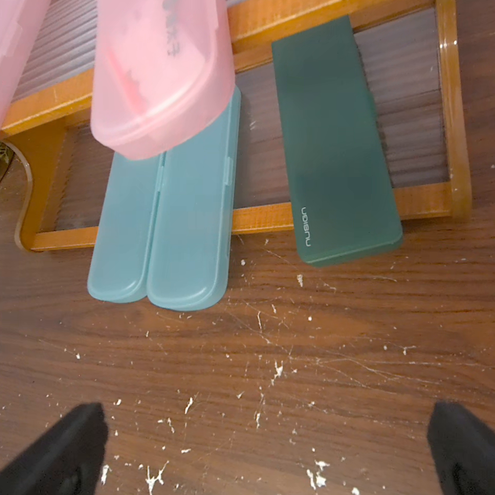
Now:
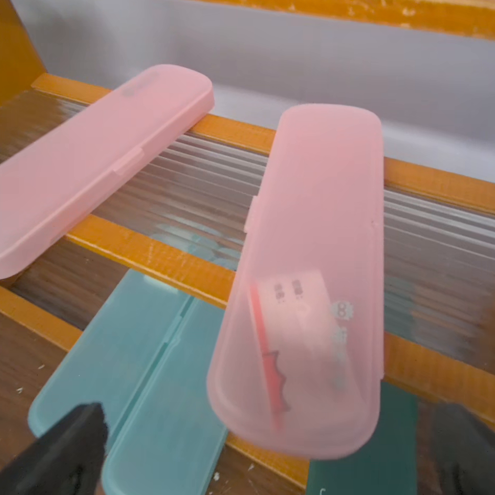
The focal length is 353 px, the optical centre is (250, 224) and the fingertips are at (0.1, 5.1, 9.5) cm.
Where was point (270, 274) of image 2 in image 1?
[116, 22]
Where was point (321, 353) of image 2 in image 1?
[161, 43]
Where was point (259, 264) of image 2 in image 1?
[107, 22]
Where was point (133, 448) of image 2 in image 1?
[161, 269]
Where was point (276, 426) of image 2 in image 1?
[140, 117]
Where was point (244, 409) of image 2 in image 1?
[118, 125]
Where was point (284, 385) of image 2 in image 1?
[139, 86]
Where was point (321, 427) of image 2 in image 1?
[168, 91]
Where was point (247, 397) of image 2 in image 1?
[117, 116]
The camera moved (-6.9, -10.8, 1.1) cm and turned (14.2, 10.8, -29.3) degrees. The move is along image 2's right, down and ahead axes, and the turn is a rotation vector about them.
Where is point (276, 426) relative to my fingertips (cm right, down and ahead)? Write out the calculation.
Same point in image 1: (140, 117)
Lens distortion: small
Corrected for the turn = (140, 117) rotated by (-14.2, -10.8, 29.3) degrees = (121, 144)
Shift in y = 144 - 426 = -282 px
Pixels from centre = 144 - 224 = -80 px
Depth = (focal length × move down - pixels from centre × move ahead) / shift = (353 × (-10.8) - (-80) × 1.1) / (-282) = (-3812.4 - (-88)) / (-282) = -3724.4 / (-282) = 13.2 cm
Right of the camera ≈ 0.9 cm
Down from the camera ≈ 7.1 cm
From the fingertips = (right, down, depth) - fingertips = (0.9, 7.1, 13.2) - (0.1, 5.1, 9.5) = (0.8, 2.0, 3.7) cm
Between the fingers? no
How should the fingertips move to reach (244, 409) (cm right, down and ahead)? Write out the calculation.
Same point in image 1: (118, 125)
Lens distortion: small
Corrected for the turn = (118, 125) rotated by (-14.2, -10.8, 29.3) degrees = (96, 139)
Shift in y = 139 - 409 = -270 px
Pixels from centre = 139 - 224 = -85 px
Depth = (focal length × move down - pixels from centre × move ahead) / shift = (353 × (-10.8) - (-85) × 1.1) / (-270) = (-3812.4 - (-93.5)) / (-270) = -3718.9 / (-270) = 13.8 cm
Right of the camera ≈ -0.2 cm
Down from the camera ≈ 6.8 cm
From the fingertips = (right, down, depth) - fingertips = (-0.2, 6.8, 13.8) - (0.1, 5.1, 9.5) = (-0.3, 1.7, 4.3) cm
Between the fingers? no
